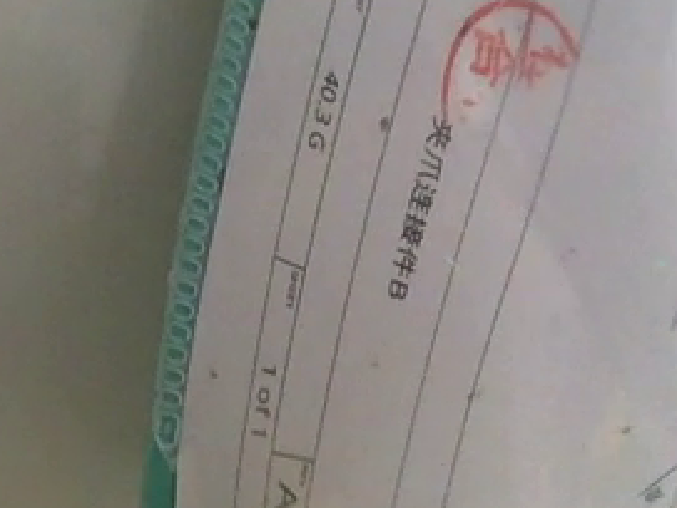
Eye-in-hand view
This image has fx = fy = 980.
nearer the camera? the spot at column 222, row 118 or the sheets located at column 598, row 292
spot at column 222, row 118
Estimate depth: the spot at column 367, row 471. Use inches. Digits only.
5.0
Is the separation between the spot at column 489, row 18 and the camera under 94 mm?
no
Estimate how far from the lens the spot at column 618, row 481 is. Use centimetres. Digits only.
14.6
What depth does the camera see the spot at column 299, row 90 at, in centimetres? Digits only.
11.7
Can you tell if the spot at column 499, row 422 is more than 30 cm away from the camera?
no
